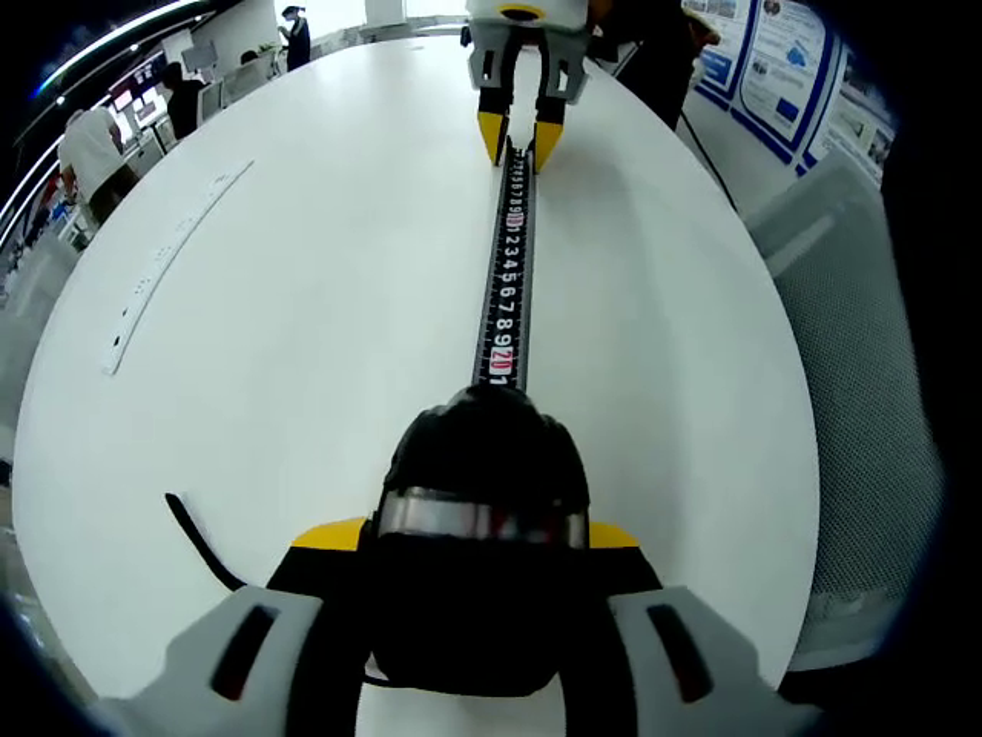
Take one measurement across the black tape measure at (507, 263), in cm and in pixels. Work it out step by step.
True size ≈ 2.3 cm
Edge pixels: (490, 261), (531, 266)
Size in the image = sqrt((531 - 490)^2 + (266 - 261)^2) = 41 px
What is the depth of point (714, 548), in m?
0.115
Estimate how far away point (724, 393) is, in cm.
15.2
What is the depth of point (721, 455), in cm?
13.6
